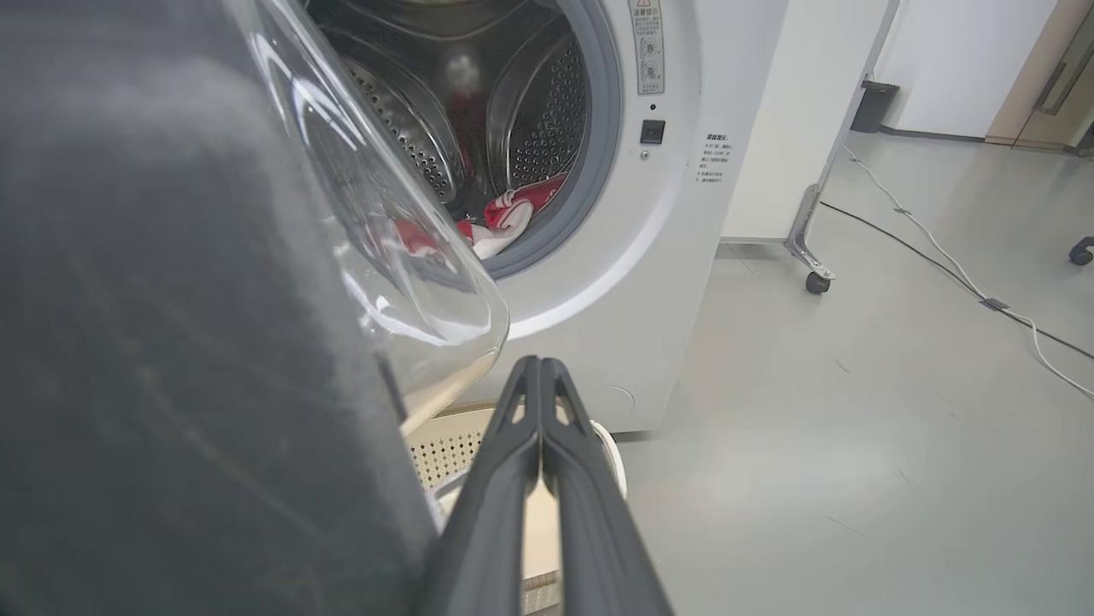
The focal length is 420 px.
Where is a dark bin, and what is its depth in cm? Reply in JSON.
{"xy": [879, 95], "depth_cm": 257.2}
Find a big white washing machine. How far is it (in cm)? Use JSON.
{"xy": [594, 92], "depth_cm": 36.8}
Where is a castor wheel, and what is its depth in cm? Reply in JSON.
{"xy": [818, 283], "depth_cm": 110.3}
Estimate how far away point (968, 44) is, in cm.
240.8
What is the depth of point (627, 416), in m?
0.642
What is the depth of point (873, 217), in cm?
158.5
